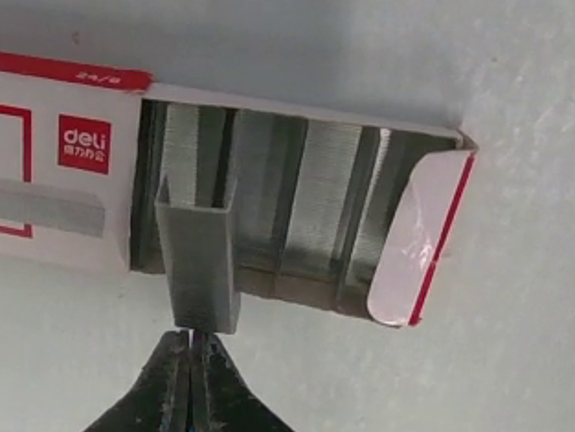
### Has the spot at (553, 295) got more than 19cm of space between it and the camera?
No.

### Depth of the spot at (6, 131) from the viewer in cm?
13.1

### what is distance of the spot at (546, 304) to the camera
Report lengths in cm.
14.8

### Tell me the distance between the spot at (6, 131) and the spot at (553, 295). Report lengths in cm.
11.0

